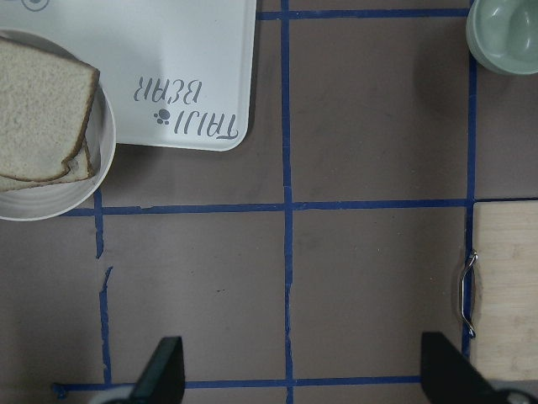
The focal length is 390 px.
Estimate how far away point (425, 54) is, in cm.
48.9
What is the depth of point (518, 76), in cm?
49.3
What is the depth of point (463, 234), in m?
0.511
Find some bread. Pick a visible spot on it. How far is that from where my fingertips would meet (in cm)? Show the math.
Where the fingertips would meet: at (299, 342), depth ≈ 16.0 cm
Bread: at (47, 88), depth ≈ 38.7 cm
Ahead = object depth - fingertip depth = 38.7 - 16.0 = 22.7 cm
Right of the fingertips ≈ -23.3 cm
Down from the fingertips ≈ -17.0 cm
Straight-line distance = √(ahead² + right² + down²) = √(22.7² + (-23.3)² + (-17.0)²) = 36.7 cm
